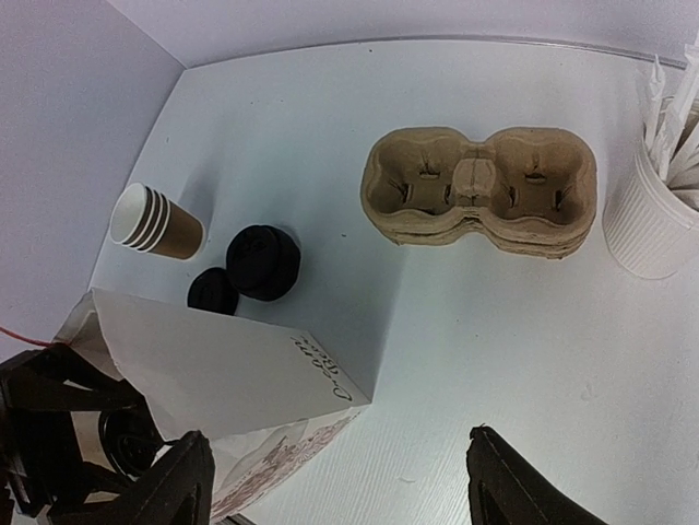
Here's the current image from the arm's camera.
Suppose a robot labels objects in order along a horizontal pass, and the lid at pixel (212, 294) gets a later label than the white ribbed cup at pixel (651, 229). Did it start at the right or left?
right

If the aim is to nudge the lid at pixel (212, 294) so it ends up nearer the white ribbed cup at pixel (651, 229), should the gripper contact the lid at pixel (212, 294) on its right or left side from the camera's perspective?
left

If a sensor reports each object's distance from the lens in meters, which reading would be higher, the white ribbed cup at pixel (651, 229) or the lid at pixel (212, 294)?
the lid

